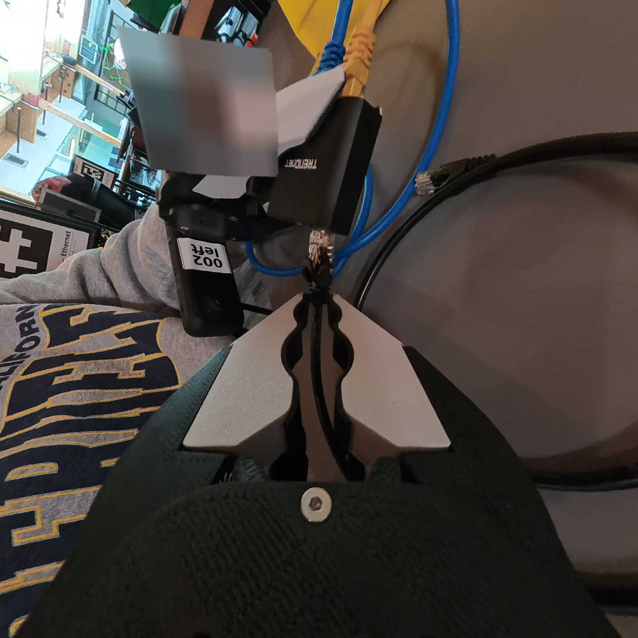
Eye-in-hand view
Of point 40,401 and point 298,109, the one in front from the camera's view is point 298,109.
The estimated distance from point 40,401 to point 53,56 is 7.26 meters.
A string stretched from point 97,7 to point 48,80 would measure 1.66 meters.
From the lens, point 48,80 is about 4.63 meters away.
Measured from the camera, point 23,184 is 4.34 meters away.
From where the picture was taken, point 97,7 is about 3.93 meters away.
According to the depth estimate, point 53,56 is 4.37 meters from the camera.
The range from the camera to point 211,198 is 0.17 meters.
